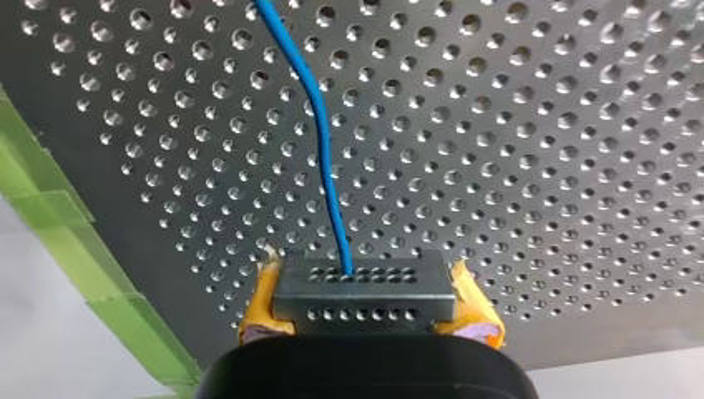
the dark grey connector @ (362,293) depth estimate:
114 millimeters
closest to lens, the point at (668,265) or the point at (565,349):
The point at (668,265)
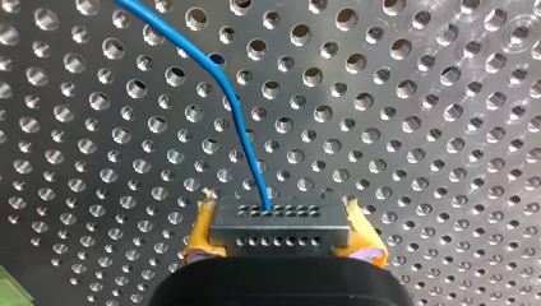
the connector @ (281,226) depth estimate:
113 millimeters
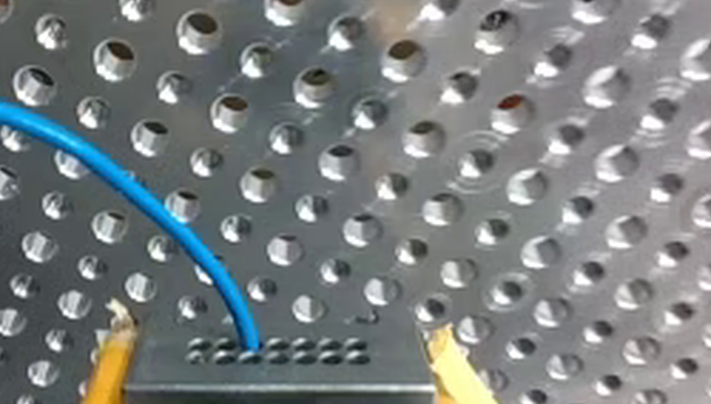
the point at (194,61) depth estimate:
187 millimeters
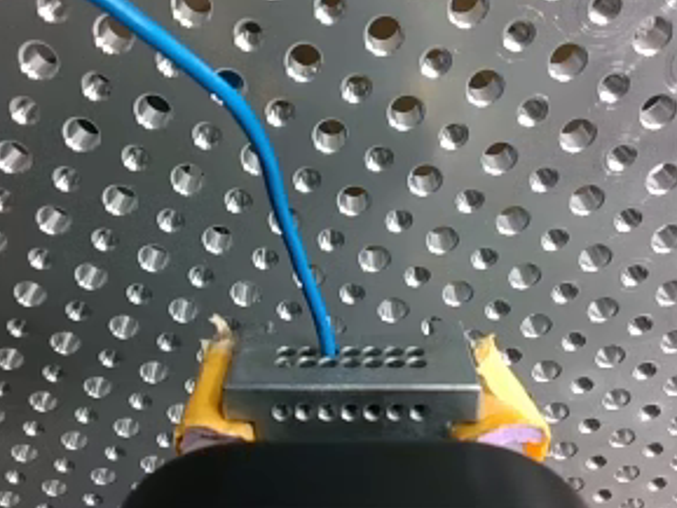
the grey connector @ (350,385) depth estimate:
112 millimeters
